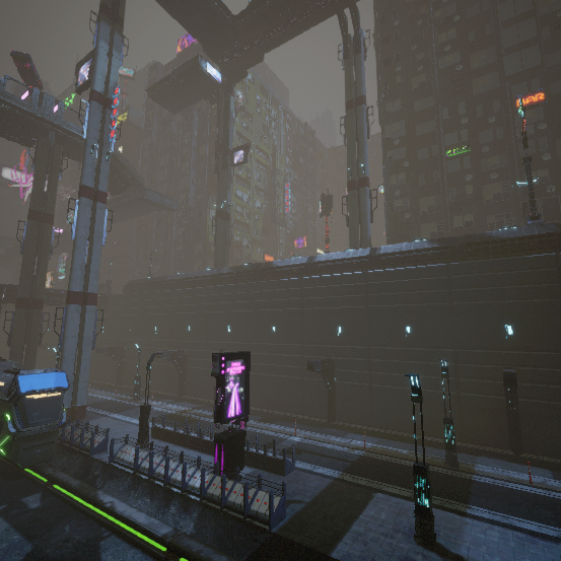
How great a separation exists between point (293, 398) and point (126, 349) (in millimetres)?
25981

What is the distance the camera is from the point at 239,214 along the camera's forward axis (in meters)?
62.1

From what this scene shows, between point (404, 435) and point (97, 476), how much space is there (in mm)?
19008

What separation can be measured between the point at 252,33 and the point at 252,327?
110 ft

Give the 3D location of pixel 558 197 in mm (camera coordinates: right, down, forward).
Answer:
(24084, -7210, 27781)

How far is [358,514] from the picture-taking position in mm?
12906

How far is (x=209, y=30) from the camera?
122ft

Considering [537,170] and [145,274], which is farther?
[145,274]

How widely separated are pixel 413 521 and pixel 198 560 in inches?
313

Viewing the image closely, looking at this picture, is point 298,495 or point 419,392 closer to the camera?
point 419,392

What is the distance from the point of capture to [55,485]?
17173 millimetres

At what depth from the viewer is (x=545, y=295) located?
1966cm

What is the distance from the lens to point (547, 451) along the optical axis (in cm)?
1891

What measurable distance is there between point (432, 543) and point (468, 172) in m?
31.6

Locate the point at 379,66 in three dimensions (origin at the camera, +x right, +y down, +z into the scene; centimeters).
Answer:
(1184, -2549, 3825)

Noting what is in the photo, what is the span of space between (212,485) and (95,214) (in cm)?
2398

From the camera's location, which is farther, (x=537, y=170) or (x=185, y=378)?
(x=185, y=378)

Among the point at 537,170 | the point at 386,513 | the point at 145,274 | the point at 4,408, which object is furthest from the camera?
the point at 145,274

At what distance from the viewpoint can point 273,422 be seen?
25.7 m

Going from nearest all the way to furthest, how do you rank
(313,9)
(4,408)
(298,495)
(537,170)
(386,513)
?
(386,513)
(298,495)
(4,408)
(537,170)
(313,9)

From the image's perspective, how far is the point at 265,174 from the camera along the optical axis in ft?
230

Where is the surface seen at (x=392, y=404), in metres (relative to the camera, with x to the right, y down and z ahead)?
(8.26, 9.15, 24.03)

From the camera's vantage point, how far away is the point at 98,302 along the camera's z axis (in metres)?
45.6
